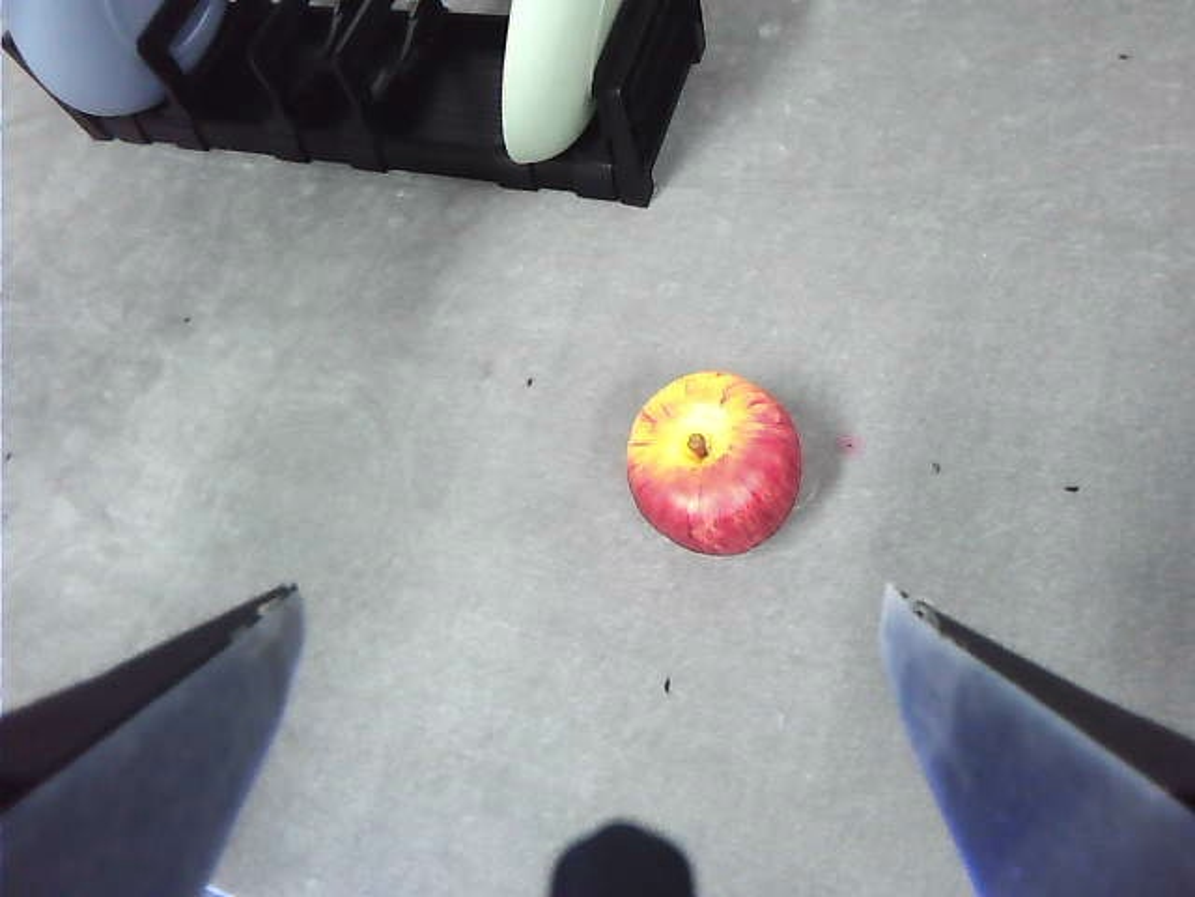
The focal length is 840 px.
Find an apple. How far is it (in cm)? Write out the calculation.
Location: (714, 462)
Opposite edges: (714, 372), (714, 554)
Apparent size = 554 - 372 = 182 px
Physical size ≈ 7.2 cm
Depth = focal length · physical size / apparent size = 840 · 7.2 / 182 = 33.2 cm
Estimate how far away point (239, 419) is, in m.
0.449
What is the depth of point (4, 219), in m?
0.558
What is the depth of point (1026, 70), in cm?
44.2
